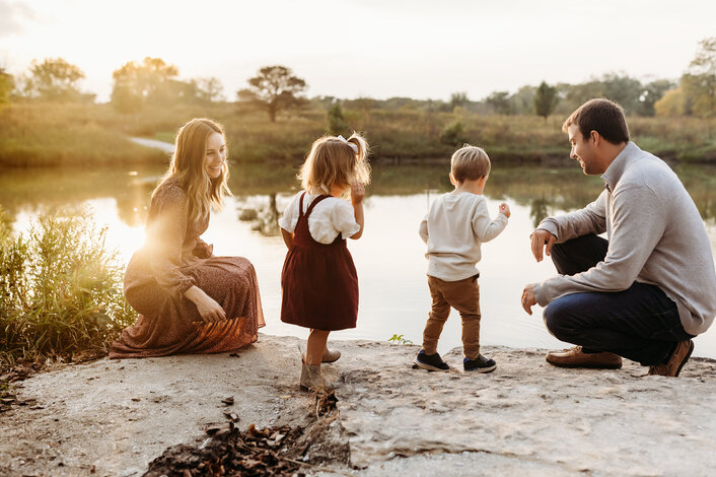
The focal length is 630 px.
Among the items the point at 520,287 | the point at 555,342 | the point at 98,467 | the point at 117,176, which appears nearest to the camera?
the point at 98,467

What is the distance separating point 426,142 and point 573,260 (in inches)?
1122

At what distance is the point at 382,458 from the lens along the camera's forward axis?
87.5 inches

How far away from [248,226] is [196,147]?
317 inches

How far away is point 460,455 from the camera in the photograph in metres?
2.20

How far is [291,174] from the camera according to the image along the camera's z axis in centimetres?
2440

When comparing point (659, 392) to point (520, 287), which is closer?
point (659, 392)

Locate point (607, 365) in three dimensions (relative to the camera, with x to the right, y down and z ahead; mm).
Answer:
(1356, 691, 3421)

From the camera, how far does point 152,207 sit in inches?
142

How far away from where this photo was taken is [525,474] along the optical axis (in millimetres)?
2041

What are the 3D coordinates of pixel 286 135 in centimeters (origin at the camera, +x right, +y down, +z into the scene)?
(-360, -518, 3173)

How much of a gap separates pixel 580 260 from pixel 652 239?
647 mm

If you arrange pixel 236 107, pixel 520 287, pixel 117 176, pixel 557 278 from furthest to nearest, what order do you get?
1. pixel 236 107
2. pixel 117 176
3. pixel 520 287
4. pixel 557 278

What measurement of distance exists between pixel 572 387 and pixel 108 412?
6.94 ft

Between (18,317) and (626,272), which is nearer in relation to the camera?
(626,272)

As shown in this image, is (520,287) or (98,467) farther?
(520,287)

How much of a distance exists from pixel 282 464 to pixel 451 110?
178 ft

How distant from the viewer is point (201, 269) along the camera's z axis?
3746mm

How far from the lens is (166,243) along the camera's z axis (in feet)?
11.6

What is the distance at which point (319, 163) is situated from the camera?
3236 mm

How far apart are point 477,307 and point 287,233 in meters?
1.13

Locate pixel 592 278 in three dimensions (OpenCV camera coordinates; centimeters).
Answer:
(117, 20, 315)

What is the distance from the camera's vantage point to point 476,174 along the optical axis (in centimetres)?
353
